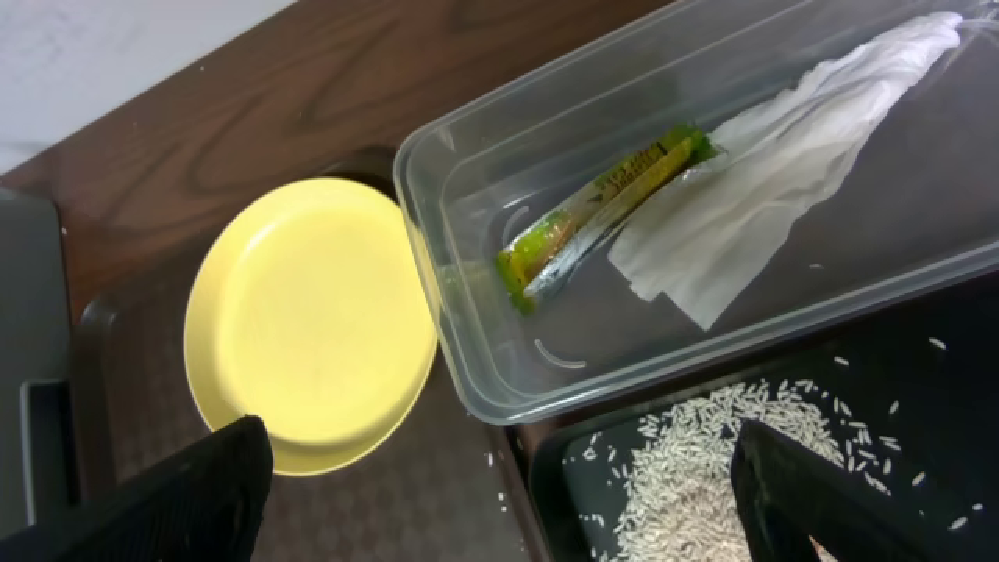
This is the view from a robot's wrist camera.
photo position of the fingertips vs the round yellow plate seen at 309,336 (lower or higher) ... Lower
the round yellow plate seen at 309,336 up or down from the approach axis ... Down
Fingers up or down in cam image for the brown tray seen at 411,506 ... Down
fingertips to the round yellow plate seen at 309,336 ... 26.7 cm
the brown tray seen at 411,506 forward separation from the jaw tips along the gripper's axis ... 14.0 cm
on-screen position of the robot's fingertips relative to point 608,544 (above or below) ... Above
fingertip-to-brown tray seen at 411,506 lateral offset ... 5.0 cm left
